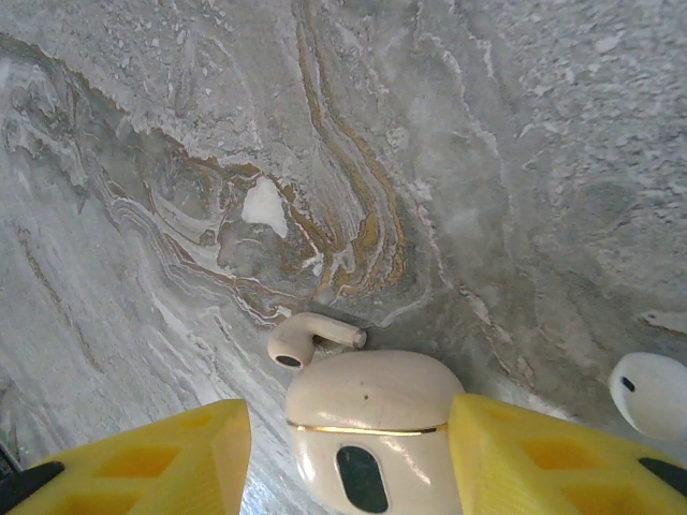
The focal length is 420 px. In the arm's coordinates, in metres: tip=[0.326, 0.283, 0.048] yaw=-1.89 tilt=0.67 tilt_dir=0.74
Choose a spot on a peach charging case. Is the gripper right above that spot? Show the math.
Peach charging case: at (371, 429)
Spot straight below the gripper: (373, 398)
Offset right in the picture: about 0.000 m
Offset up in the picture: about -0.007 m
Picture right, in the arm's axes = (cos(yaw), sin(yaw)) = (cos(-1.89), sin(-1.89)) = (-0.314, -0.949)
Picture up, in the arm's axes = (-sin(yaw), cos(yaw)) = (0.949, -0.314)
Move = offset right * picture right + offset up * picture up = 0.000 * (-0.314, -0.949) + (-0.007) * (0.949, -0.314) = (-0.007, 0.002) m
New position = tip + move = (0.326, 0.283) + (-0.007, 0.002) = (0.319, 0.285) m
Distance to move = sqrt((-0.007)^2 + 0.002^2) = 0.007 m
Lined up (within 0.02 m)? 0.007 < 0.02, so yes
